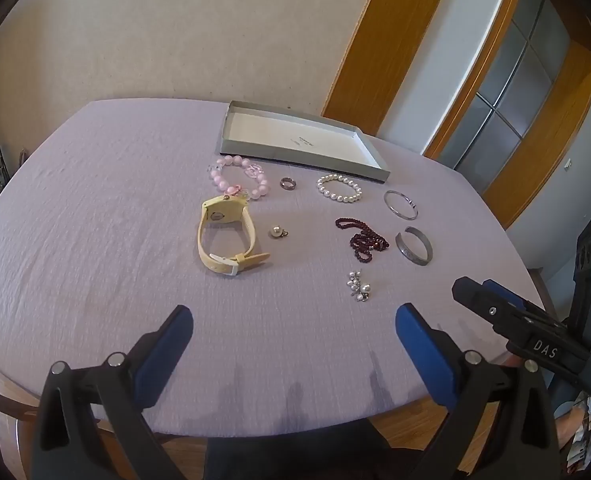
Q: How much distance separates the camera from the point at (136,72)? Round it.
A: 0.38 m
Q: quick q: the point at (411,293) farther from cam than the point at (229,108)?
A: no
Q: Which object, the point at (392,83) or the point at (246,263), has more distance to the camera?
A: the point at (392,83)
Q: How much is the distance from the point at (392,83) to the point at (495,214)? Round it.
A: 1.25 m
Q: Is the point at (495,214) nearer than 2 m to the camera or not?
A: yes
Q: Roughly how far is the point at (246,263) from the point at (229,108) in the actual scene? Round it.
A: 0.34 m
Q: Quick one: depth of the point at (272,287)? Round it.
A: 0.23 m
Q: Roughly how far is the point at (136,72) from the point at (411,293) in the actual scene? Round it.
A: 0.70 m
